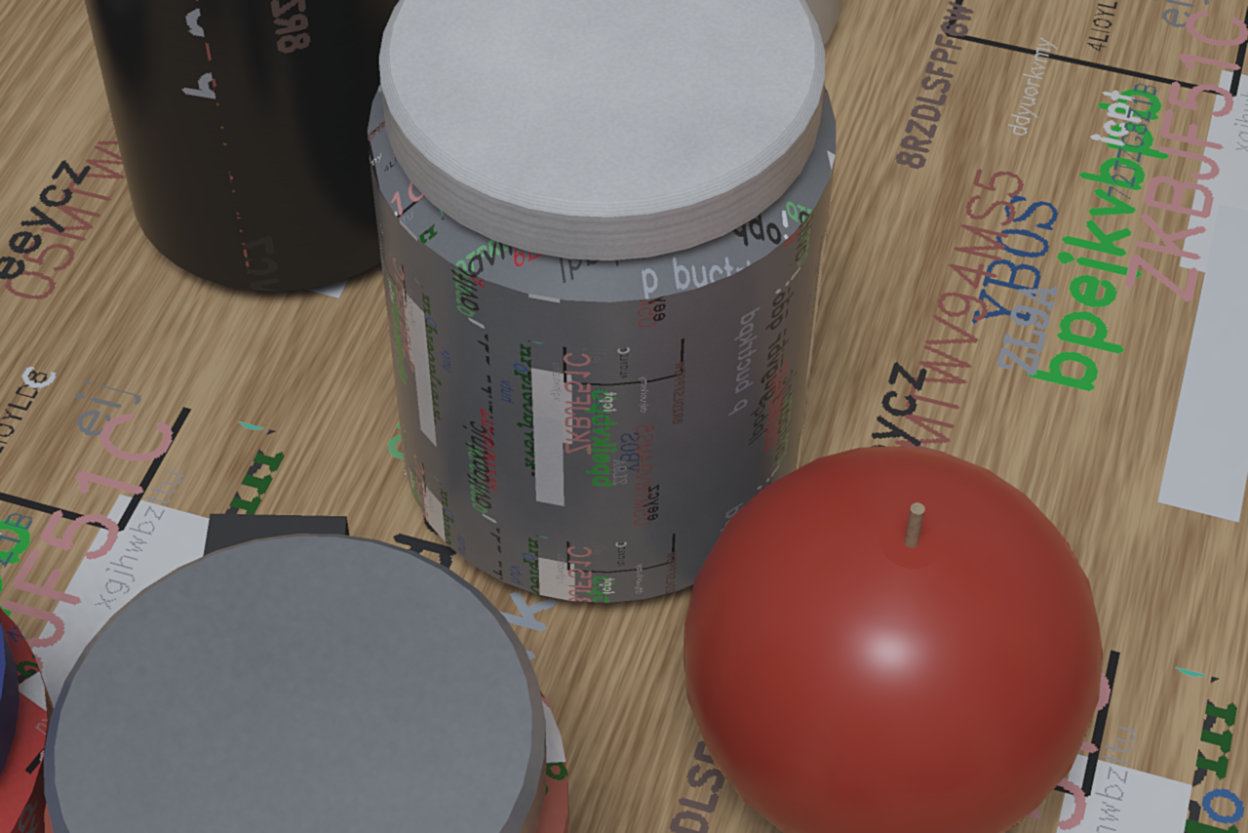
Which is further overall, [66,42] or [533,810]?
[66,42]

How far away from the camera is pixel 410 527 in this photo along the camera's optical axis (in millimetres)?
488

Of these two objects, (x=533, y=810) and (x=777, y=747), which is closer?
(x=533, y=810)

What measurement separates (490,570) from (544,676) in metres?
0.025

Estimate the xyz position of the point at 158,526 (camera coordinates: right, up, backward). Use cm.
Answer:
(-10.2, -2.4, -48.7)

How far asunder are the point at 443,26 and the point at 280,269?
4.84 inches

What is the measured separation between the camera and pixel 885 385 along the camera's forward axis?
0.514m

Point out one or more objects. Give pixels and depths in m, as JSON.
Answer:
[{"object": "jar", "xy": [600, 274], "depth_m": 0.393}]

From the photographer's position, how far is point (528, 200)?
0.383 metres

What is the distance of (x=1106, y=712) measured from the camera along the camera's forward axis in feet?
1.510

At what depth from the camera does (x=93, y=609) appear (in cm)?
47.4

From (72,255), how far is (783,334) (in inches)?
7.80

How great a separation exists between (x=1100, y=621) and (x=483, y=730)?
0.179 meters

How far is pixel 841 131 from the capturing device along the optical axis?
1.855ft

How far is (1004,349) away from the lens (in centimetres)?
52.1

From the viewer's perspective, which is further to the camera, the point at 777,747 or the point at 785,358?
the point at 785,358

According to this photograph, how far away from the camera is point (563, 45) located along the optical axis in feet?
1.331

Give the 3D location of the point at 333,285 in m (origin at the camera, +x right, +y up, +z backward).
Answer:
(-0.069, 0.031, -0.531)
